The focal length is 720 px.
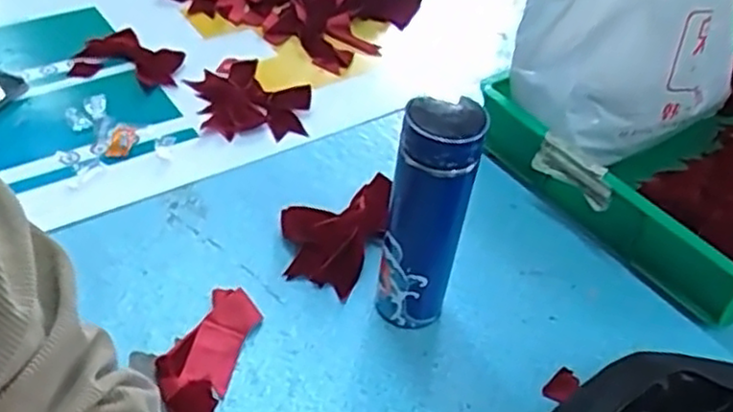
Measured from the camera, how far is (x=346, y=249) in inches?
27.19

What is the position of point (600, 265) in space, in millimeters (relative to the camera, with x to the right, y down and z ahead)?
(239, 61, 735)

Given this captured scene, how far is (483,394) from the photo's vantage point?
620 millimetres

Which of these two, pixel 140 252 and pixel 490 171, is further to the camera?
pixel 490 171

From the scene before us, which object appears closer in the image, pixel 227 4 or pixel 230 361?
pixel 230 361

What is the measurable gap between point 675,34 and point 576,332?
0.331 metres

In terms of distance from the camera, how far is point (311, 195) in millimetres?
778

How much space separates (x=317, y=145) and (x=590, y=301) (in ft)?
1.133

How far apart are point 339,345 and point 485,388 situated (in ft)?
0.439

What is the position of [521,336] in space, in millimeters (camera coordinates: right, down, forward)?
(143, 121, 665)

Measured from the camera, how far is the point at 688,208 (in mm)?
701

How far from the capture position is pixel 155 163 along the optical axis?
788mm

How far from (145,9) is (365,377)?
685 millimetres

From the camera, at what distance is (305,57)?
970mm

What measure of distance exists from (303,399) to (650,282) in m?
0.366

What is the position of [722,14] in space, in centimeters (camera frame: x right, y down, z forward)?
(37.2, -20.0, 74.9)

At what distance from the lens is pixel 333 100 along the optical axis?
893mm

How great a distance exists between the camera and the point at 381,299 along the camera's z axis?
2.162ft

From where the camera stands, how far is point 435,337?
660mm

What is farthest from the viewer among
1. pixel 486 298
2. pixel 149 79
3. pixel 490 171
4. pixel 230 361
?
pixel 149 79

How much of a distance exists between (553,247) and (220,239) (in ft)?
1.136

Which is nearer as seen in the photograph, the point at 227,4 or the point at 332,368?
the point at 332,368

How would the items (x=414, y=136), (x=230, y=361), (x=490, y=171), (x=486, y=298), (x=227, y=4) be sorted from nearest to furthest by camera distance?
(x=414, y=136) < (x=230, y=361) < (x=486, y=298) < (x=490, y=171) < (x=227, y=4)
